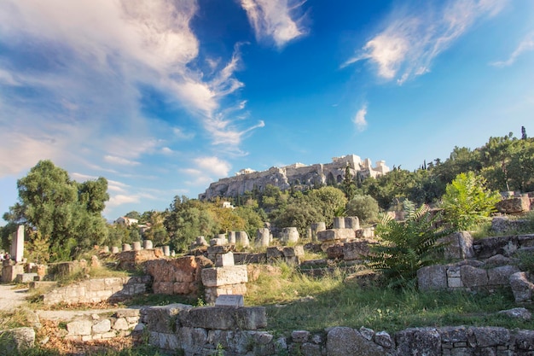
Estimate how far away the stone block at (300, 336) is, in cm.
533.6
